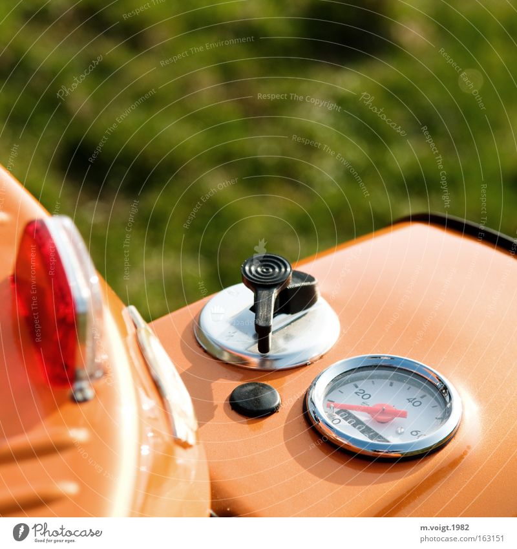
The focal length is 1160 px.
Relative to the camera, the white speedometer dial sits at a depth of 417 mm.
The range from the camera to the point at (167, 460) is 366 mm.
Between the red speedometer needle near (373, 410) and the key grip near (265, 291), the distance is 58 mm.
